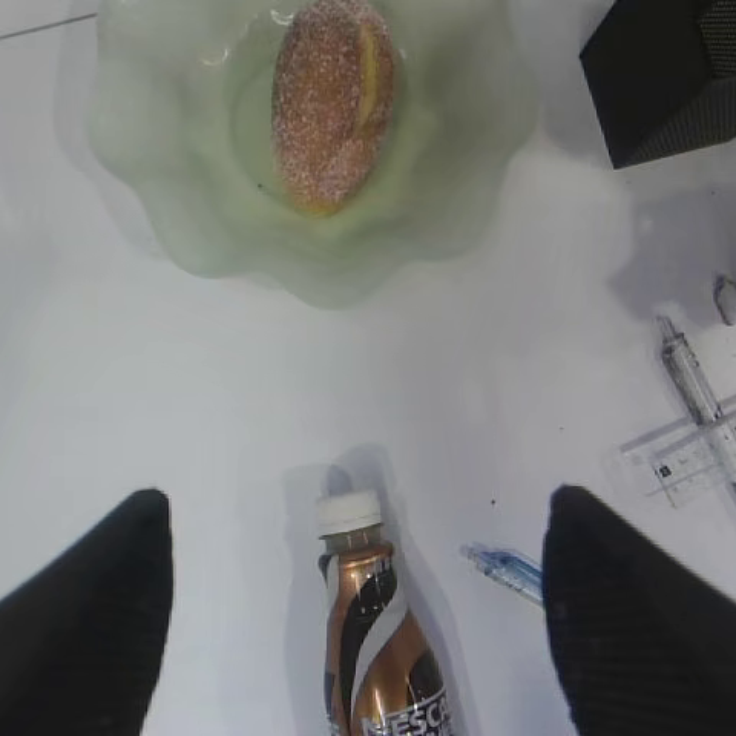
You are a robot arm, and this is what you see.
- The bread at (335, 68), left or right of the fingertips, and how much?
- Left: 0.9 cm.
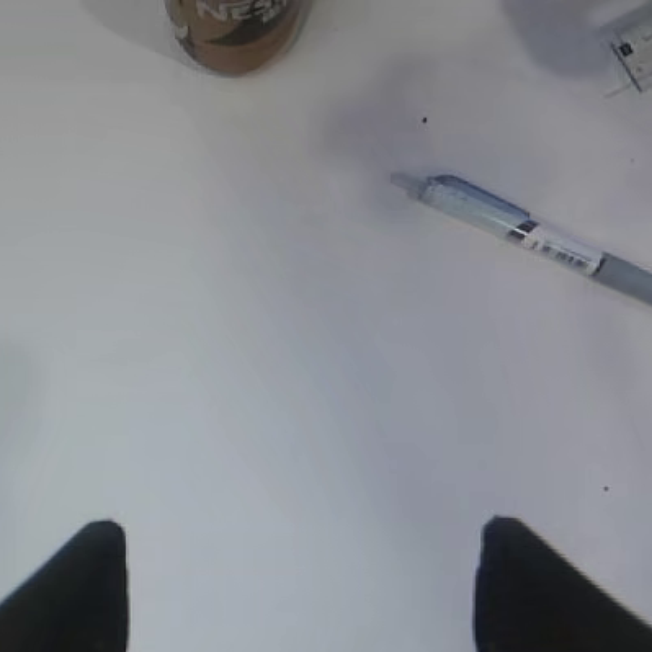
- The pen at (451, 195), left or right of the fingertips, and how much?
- Right: 6.8 cm.
